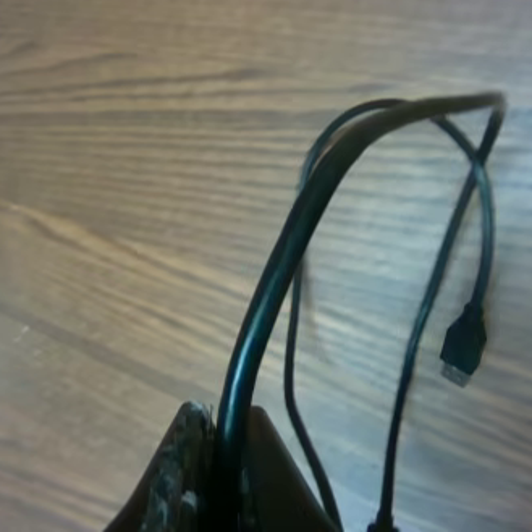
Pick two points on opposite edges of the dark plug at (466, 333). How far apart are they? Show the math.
Actual size: about 4.0 cm
Endpoints: (453, 382), (475, 304)
Size in pixels = sqrt((475 - 453)^2 + (382 - 304)^2) = 81 px
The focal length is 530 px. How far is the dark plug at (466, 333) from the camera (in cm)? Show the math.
Distance = focal length * actual size / size in pixels = 530 * 4.0 / 81 = 26.2 cm
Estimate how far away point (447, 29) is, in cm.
26.3
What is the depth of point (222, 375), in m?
0.31
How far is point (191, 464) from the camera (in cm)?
7.0
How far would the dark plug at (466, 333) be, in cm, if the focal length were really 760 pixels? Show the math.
Distance = focal length * actual size / size in pixels = 760 * 4.0 / 81 = 37.5 cm
